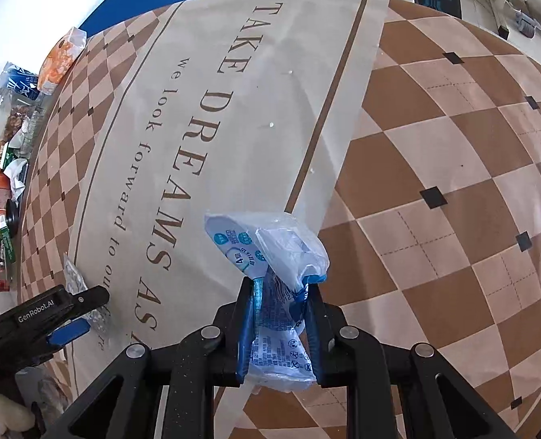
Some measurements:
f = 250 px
Between point (419, 159) and point (245, 356), which is further from where the shot was taken? -> Point (419, 159)
Which one is closer to the lens, point (160, 185) or point (356, 282), in this image? -> Point (356, 282)
please estimate depth for point (224, 86) -> ~18.6 cm
What's the distance to point (304, 204) from the camera position? -> ~15.9 cm
Is the separation between point (176, 114) and the camera under 9.4 cm? Write 1 for yes and 0 for no. -> 0
Report the point-to-point distance between point (176, 114) and point (419, 159). -> ~20.0 cm
what's the real distance point (304, 204) to point (224, 86) -> ~12.2 cm
